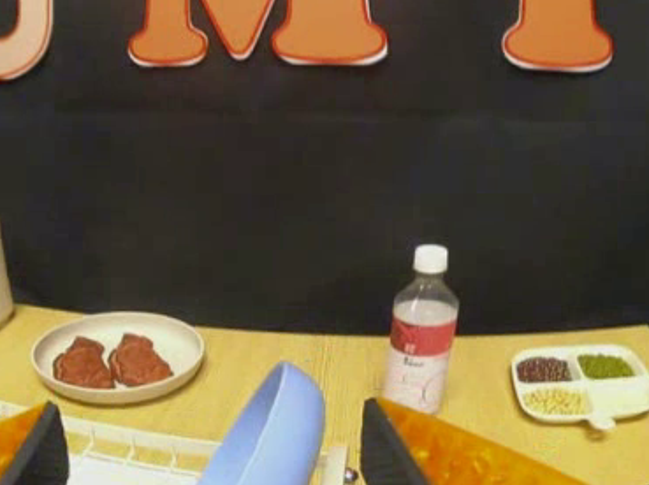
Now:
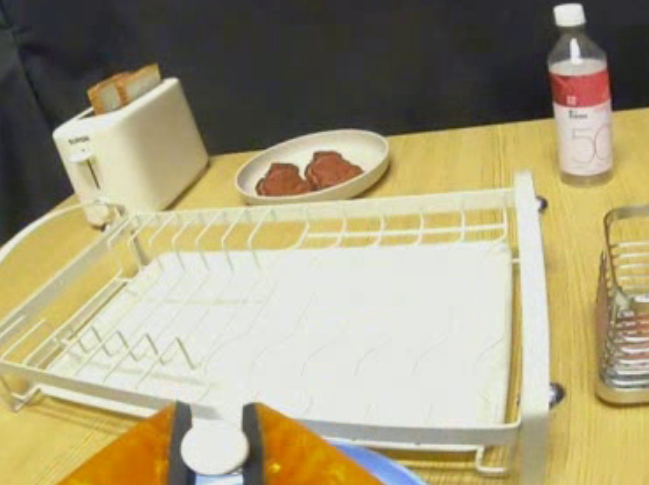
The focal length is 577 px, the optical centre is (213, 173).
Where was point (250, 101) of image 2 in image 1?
[74, 253]
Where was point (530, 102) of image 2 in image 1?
[368, 316]
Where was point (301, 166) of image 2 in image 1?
[107, 347]
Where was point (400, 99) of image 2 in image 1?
[232, 288]
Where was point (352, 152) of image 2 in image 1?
[165, 343]
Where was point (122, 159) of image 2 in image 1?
out of view
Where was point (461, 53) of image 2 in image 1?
[299, 248]
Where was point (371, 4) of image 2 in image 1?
[218, 178]
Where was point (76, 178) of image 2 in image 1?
out of view
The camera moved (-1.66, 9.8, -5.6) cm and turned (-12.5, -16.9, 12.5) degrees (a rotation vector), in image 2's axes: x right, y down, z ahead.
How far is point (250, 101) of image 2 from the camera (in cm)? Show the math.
Match in image 1: (74, 253)
Lens distortion: too large to triangulate
Depth by eye: about 96.1 cm
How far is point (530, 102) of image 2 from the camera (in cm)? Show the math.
Match in image 1: (368, 316)
Lens distortion: too large to triangulate
Depth by eye: about 71.8 cm
